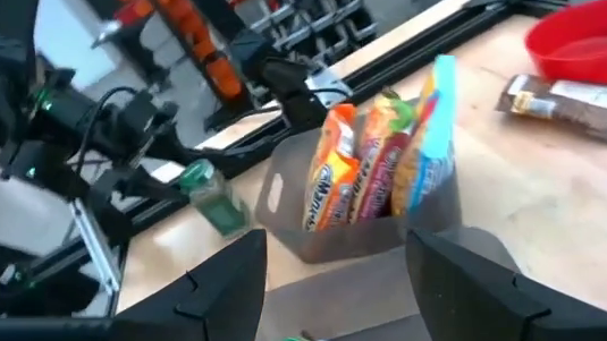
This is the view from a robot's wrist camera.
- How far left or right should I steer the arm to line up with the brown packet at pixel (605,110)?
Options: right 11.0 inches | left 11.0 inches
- right 11.0 inches
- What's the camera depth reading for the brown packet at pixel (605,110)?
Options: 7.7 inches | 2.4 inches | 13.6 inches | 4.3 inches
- 13.6 inches
